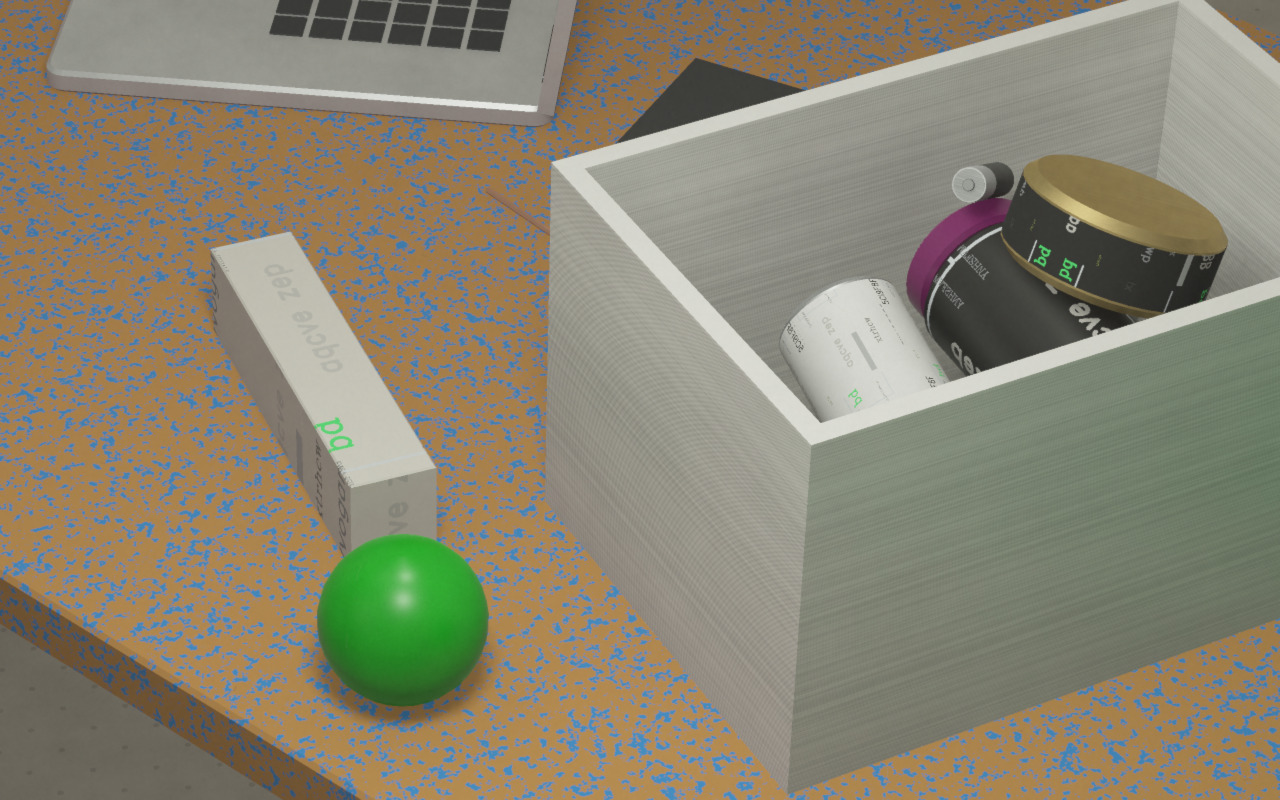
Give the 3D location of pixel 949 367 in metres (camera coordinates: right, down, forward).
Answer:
(0.133, -0.014, 1.769)

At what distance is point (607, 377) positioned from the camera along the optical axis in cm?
161.3

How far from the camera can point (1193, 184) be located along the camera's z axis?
68.57 inches

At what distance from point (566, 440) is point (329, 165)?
28.6 cm

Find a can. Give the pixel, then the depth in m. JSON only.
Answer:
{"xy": [1113, 236], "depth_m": 1.574}

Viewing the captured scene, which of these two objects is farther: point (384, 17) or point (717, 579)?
point (384, 17)

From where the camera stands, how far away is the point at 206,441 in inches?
68.20

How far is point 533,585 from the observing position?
1.664 metres

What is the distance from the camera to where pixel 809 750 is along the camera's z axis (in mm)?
1561

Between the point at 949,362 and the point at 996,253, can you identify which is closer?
the point at 996,253

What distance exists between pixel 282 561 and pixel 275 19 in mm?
392

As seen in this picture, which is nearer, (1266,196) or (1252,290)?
(1252,290)

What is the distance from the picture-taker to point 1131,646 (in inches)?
63.90

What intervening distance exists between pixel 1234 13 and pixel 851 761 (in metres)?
1.685

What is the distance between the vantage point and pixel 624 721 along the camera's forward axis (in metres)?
1.600

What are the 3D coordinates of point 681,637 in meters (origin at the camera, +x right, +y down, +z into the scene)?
(0.016, 0.094, 1.619)

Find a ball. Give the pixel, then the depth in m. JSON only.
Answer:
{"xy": [402, 620], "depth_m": 1.560}

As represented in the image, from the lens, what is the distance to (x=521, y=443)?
1737 mm

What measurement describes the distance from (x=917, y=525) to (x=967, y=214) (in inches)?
7.39
